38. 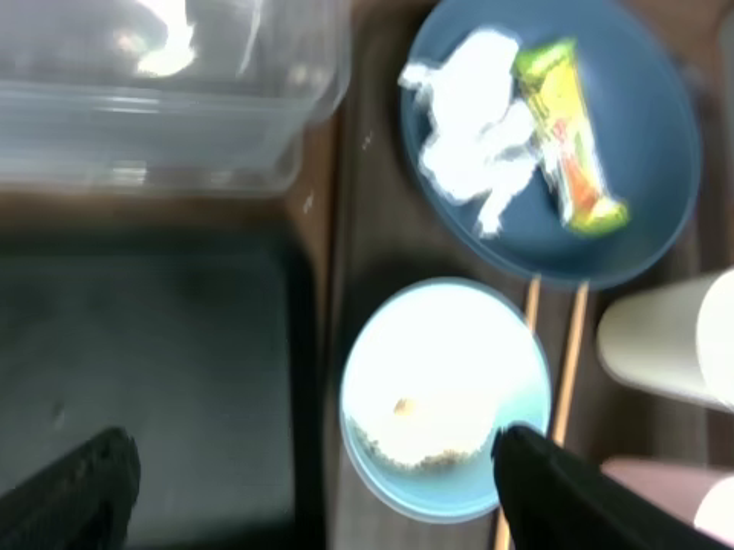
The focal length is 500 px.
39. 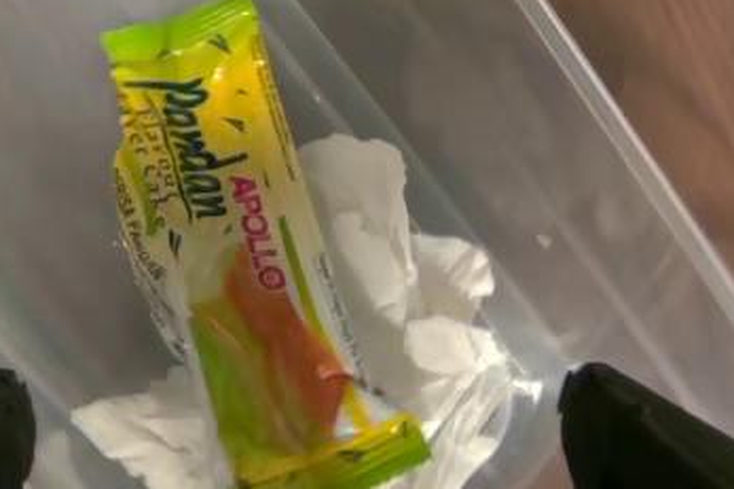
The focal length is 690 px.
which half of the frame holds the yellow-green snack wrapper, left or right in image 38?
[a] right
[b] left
a

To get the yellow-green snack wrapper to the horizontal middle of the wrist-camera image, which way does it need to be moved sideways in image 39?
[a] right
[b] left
a

